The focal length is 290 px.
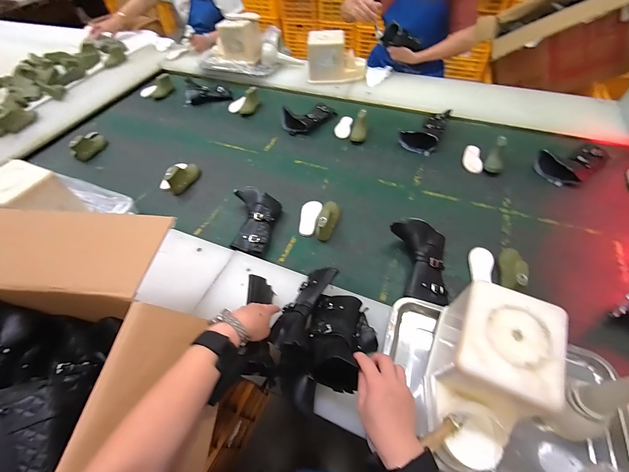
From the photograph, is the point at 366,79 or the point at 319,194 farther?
the point at 366,79

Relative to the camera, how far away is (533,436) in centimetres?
49.7

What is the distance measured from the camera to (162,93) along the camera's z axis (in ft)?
4.360

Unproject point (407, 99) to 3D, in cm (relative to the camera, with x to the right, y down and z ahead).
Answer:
(38.0, -55.6, 116.6)

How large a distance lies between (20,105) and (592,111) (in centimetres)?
229.0

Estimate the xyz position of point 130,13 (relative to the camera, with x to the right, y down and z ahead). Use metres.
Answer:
(-1.093, -1.320, 1.693)

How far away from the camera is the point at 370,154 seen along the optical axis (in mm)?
1010

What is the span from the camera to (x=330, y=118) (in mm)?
1120

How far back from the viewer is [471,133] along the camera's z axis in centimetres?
99.6

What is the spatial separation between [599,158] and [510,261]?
0.579 m

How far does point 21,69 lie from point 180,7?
86.5 cm

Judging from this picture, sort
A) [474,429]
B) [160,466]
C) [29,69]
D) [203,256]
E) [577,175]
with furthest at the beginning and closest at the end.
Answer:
[29,69], [577,175], [203,256], [474,429], [160,466]

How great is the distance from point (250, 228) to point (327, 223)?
0.688 feet

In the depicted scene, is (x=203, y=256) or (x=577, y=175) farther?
(x=577, y=175)

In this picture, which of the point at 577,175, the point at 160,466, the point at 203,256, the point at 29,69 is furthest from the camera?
the point at 29,69

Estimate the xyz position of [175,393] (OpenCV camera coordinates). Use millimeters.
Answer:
(-151, 171, 310)

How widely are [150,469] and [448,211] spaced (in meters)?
0.836

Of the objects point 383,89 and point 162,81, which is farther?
point 162,81

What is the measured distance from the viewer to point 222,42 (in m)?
1.319

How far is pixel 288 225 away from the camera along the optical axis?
0.824 meters

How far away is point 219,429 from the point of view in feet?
2.818

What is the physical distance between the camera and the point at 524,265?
63.6 cm

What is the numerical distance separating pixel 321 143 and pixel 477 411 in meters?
0.905
